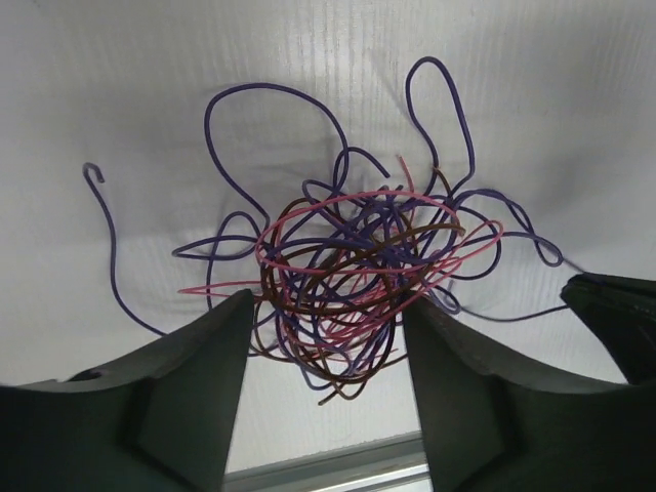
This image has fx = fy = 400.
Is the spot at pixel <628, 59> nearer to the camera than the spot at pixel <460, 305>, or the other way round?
spot at pixel <628, 59>
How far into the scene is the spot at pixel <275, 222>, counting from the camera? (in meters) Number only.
0.166
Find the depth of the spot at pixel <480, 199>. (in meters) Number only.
0.193
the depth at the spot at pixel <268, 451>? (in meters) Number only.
0.261
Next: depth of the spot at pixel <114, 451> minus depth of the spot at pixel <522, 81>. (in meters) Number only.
-0.109
